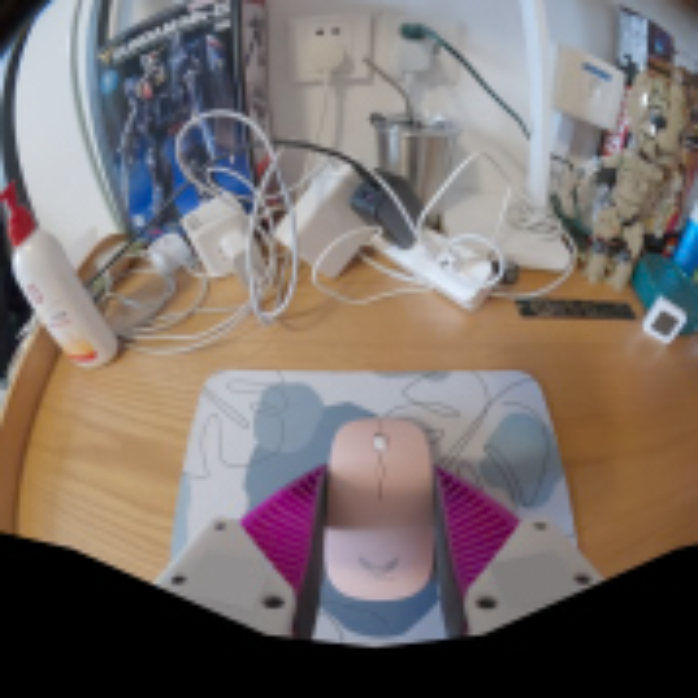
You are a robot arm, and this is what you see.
Find the distance between the spot at <419, 571> and the camera. A rough figure will do. Answer in a sentence.
Answer: I'd say 14 centimeters.
camera to the spot at <450, 282> distance pls
A rough figure will do. Tell me briefly.
Answer: Maybe 28 centimeters.
Say the depth of the spot at <278, 83>. A rough figure will do. Tell me briefly.
Answer: Approximately 29 centimeters.
